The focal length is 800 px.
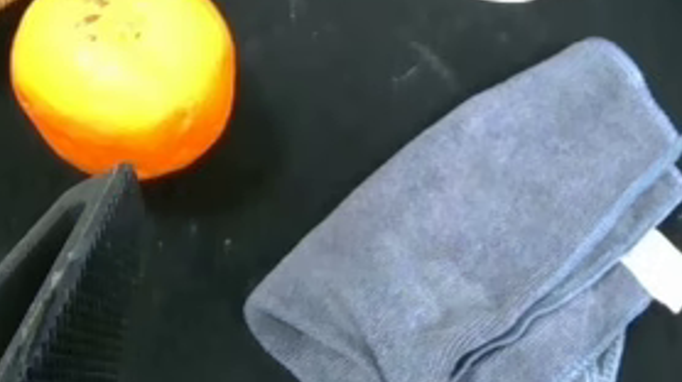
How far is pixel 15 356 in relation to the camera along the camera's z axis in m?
0.084

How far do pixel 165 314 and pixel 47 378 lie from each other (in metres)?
0.192

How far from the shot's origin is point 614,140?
1.055 feet

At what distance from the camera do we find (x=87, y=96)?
24.0 cm

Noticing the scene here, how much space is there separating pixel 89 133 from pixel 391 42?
143 millimetres

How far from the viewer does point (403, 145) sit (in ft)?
1.053

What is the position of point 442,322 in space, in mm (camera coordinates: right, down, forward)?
(34, 43, 258)

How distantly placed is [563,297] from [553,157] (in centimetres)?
5.7

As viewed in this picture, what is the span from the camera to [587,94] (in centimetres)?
32.8

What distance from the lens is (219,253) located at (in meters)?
0.288

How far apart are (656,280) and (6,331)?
0.264 m

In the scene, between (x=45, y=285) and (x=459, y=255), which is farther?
(x=459, y=255)

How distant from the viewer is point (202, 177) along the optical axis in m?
0.298

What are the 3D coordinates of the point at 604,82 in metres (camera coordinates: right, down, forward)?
(0.112, -0.046, 0.332)

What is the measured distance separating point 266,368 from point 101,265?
17.7 cm

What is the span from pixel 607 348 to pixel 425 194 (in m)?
0.089

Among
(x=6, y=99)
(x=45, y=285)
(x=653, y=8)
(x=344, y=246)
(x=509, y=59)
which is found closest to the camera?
(x=45, y=285)

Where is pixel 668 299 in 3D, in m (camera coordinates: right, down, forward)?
(0.125, 0.042, 0.297)

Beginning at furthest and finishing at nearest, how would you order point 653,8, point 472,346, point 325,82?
point 653,8
point 325,82
point 472,346

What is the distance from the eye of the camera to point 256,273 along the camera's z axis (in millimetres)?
288

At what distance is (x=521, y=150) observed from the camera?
12.23 inches

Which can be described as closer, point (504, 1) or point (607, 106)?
point (607, 106)

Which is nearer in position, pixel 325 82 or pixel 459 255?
pixel 459 255
